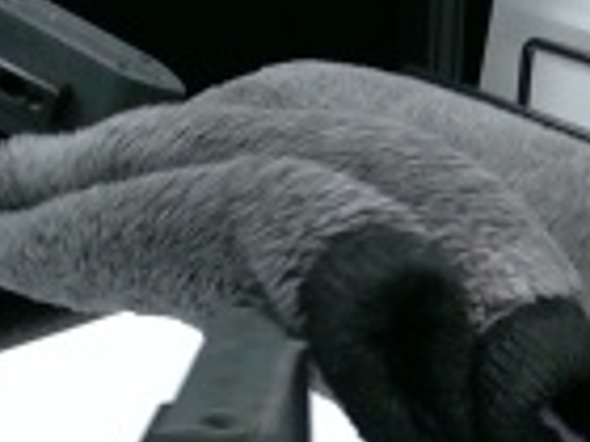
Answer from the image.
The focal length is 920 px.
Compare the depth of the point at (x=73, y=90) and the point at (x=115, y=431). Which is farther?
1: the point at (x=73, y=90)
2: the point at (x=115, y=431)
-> 2: the point at (x=115, y=431)
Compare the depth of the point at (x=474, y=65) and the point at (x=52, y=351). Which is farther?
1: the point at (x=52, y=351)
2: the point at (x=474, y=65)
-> 2: the point at (x=474, y=65)
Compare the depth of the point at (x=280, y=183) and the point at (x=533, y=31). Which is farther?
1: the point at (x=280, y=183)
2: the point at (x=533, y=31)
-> 2: the point at (x=533, y=31)
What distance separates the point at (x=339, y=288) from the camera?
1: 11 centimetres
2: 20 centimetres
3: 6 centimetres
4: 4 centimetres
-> 1: 11 centimetres
